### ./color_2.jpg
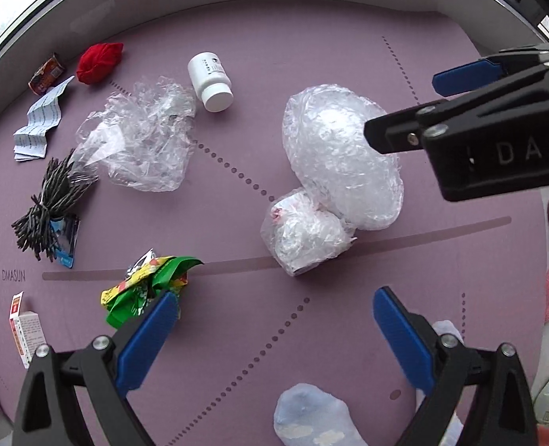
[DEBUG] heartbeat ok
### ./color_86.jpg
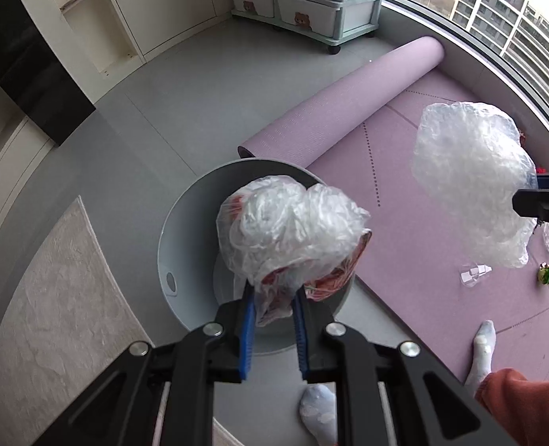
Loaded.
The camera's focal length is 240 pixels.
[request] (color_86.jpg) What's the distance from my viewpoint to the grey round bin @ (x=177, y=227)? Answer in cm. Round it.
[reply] 29 cm
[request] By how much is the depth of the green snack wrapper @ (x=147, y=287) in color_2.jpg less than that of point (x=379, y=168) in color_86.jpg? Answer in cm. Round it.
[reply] 39 cm
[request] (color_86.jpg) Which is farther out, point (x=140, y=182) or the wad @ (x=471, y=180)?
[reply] point (x=140, y=182)
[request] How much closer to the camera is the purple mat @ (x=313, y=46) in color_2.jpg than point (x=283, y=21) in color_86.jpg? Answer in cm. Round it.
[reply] 50 cm
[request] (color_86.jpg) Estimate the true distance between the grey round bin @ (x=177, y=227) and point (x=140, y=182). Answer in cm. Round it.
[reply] 45 cm
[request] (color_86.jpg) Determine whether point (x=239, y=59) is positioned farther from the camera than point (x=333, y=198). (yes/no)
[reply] yes
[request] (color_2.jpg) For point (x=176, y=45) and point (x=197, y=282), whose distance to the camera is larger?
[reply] point (x=176, y=45)
